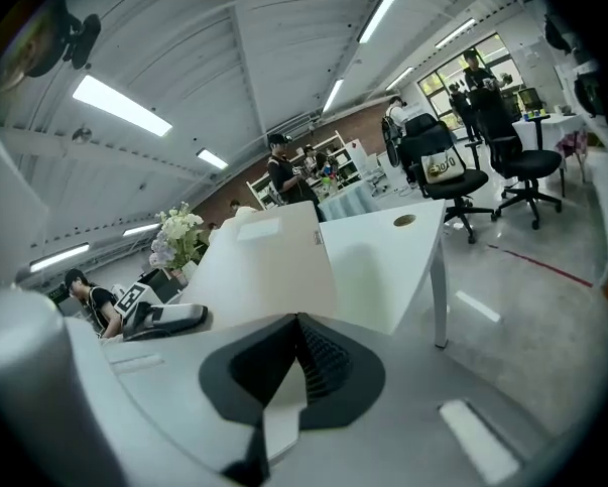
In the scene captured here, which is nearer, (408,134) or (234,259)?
(234,259)

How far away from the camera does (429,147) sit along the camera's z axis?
3.535 ft

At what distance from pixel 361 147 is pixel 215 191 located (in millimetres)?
4744

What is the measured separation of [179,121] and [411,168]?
3.082 metres

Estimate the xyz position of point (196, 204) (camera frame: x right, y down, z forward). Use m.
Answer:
(-3.542, -1.297, 4.292)

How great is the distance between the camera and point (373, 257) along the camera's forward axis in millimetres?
318

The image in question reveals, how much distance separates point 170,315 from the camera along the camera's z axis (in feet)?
0.459

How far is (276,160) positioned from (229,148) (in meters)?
2.882

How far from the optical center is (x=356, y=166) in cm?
410.5

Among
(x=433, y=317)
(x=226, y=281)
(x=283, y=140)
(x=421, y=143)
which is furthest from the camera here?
(x=283, y=140)

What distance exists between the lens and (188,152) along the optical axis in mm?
2326

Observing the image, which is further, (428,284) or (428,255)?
(428,284)

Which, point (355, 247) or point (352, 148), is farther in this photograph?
point (352, 148)

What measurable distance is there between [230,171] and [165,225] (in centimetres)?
477.3

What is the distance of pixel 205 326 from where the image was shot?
151 mm

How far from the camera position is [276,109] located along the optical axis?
2.779 m

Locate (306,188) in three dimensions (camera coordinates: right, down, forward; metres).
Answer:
(0.025, -0.641, 1.701)

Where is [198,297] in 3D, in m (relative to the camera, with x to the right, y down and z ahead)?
(-0.160, 0.083, 0.195)

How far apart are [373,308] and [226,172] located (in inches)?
207.01

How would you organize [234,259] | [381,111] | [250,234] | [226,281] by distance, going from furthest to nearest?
[381,111], [250,234], [234,259], [226,281]

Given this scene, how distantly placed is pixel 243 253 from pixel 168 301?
2.795 m

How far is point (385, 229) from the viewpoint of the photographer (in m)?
0.386

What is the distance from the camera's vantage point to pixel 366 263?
0.316 metres
